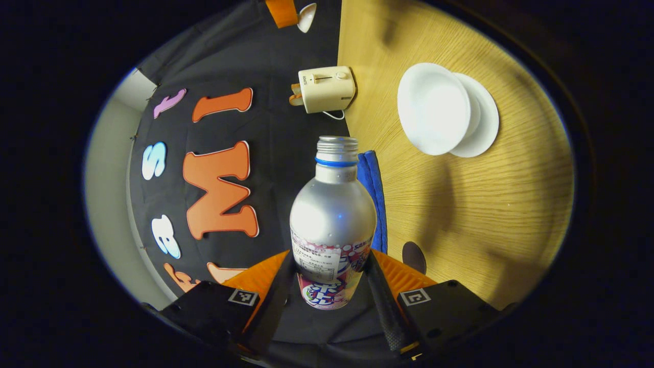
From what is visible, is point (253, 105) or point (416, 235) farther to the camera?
point (253, 105)

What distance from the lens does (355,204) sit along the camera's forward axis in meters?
0.086

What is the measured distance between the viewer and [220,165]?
394 millimetres

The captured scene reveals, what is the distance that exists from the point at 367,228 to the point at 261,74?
2.214 ft

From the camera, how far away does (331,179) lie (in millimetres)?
87

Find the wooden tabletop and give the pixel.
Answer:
(485,214)

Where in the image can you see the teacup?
[434, 108]

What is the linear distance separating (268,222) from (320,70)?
0.455 m

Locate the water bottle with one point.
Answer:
(332,214)

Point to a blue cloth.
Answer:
(374,194)

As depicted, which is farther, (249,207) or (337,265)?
(249,207)

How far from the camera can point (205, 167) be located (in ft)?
1.259

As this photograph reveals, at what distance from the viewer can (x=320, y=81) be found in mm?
301

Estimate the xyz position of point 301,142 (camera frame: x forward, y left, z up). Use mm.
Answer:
(465, 75, 146)

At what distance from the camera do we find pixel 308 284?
10.3 centimetres

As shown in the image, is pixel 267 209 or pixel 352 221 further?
pixel 267 209

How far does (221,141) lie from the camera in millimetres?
408

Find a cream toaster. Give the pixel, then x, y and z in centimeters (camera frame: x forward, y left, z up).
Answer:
(325, 88), at (31.0, 0.2, 25.1)

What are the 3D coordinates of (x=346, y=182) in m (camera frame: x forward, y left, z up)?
(0.088, -0.011, 0.003)

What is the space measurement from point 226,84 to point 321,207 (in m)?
0.691

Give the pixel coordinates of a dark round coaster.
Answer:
[414,257]

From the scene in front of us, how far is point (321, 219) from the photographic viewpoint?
8.2cm

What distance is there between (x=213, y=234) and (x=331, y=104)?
519mm
